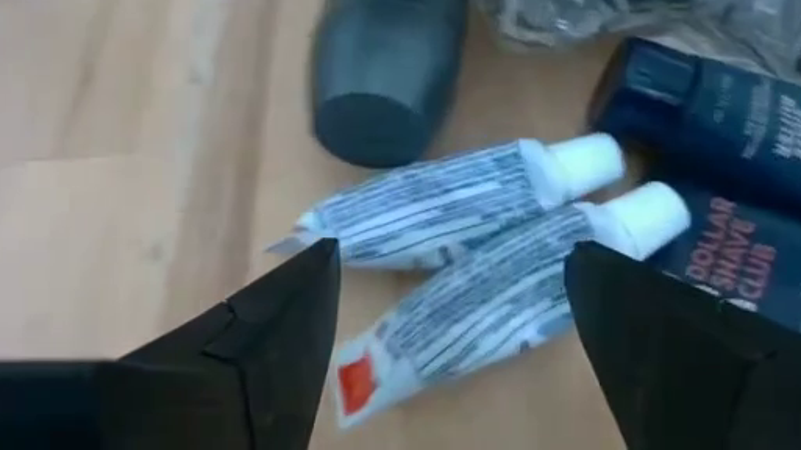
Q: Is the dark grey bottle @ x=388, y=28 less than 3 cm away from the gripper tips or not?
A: nope
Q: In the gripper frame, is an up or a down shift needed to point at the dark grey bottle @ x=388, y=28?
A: up
